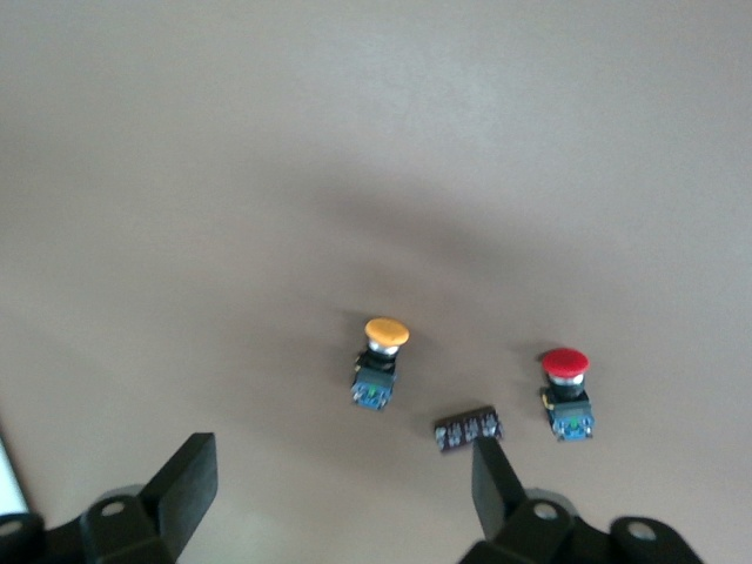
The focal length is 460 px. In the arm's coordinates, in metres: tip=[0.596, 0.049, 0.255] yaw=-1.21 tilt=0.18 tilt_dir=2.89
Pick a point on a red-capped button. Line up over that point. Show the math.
Red-capped button: at (562, 363)
Where the gripper would land: (394, 273)
Gap right in the picture ≈ 0.151 m
Gap up in the picture ≈ -0.075 m
Picture right, in the arm's axes = (cos(yaw), sin(yaw)) = (cos(-1.21), sin(-1.21)) = (0.353, -0.936)
Picture up, in the arm's axes = (-sin(yaw), cos(yaw)) = (0.936, 0.353)
Move = gap right · picture right + gap up · picture up = 0.151 · (0.353, -0.936) + (-0.075) · (0.936, 0.353) = (-0.017, -0.168) m
New position = tip + move = (0.596, 0.049) + (-0.017, -0.168) = (0.579, -0.119) m
Length of the move = √((-0.017)² + (-0.168)²) = 0.169 m
Lined up to begin with (within 0.02 m)? 0.169 ≥ 0.02, so no
